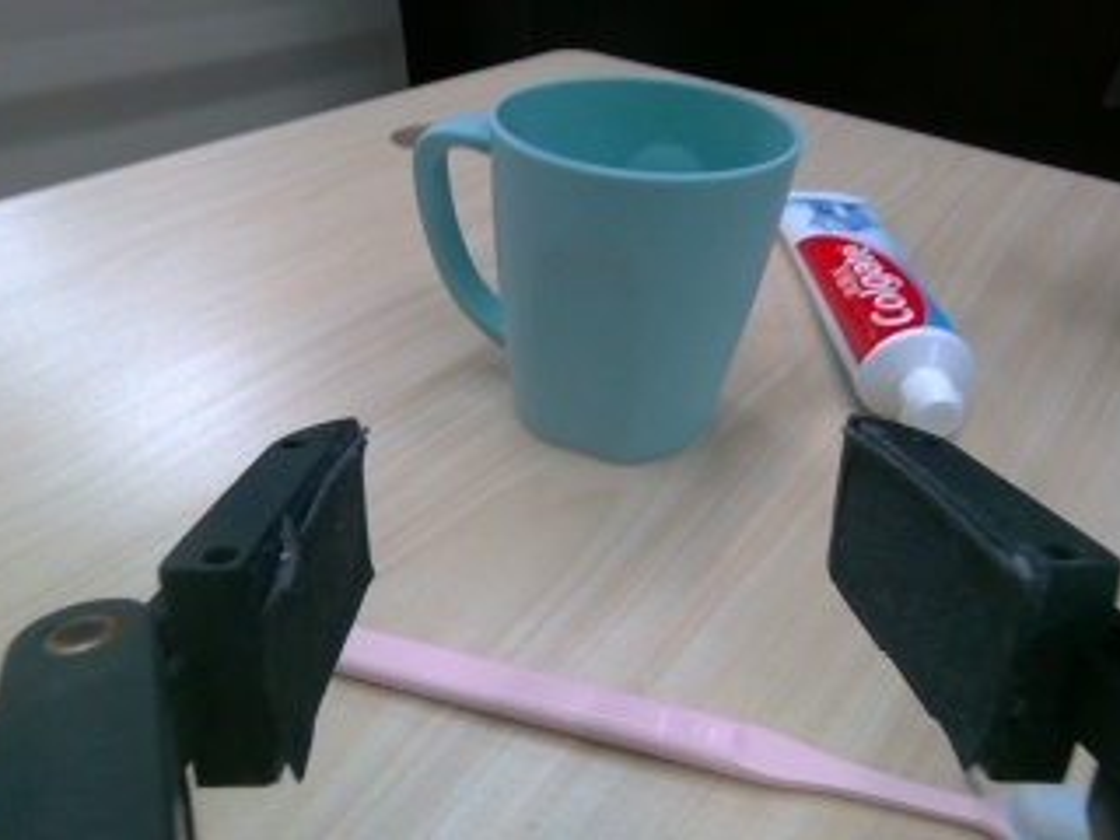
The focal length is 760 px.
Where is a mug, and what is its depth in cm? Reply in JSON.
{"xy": [645, 264], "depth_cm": 19.7}
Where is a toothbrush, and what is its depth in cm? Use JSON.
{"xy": [628, 719], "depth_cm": 17.9}
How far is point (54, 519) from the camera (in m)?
0.22
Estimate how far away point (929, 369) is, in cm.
25.0
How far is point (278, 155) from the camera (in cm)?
44.8
